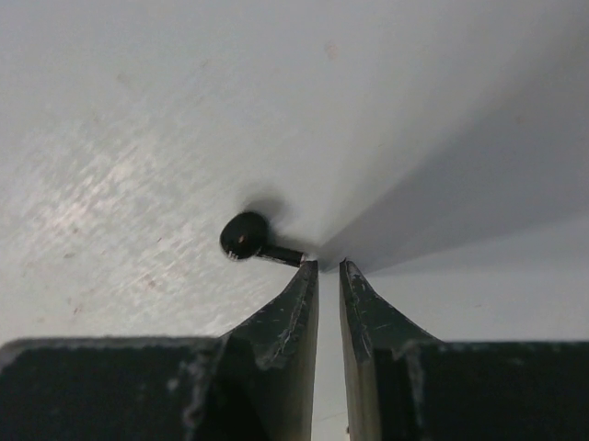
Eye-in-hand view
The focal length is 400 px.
What's the camera's distance to pixel <588, 172>? Tell me briefly. -> The camera sees pixel <588, 172> at a depth of 106 mm.
What's the camera's distance to pixel <320, 67>? Tell me briefly. -> The camera sees pixel <320, 67> at a depth of 108 mm.
What's the camera's distance to pixel <448, 293>? Tell me briefly. -> The camera sees pixel <448, 293> at a depth of 143 mm.
What's the camera's distance to pixel <396, 401>? Tell me briefly. -> The camera sees pixel <396, 401> at a depth of 43 mm.
What's the camera's distance to pixel <26, 81>? Tell me briefly. -> The camera sees pixel <26, 81> at a depth of 135 mm.
What's the camera's distance to pixel <572, 321>? Tell me briefly. -> The camera sees pixel <572, 321> at a depth of 137 mm.
So how far is pixel <572, 321> from pixel <320, 67>? Tell me briefly. -> The 3D distance between pixel <572, 321> and pixel <320, 67> comes to 127 mm.
Please tell me the depth of pixel <209, 186> as seen from the camera. Tell me briefly. -> Seen from the camera, pixel <209, 186> lies at a depth of 141 mm.
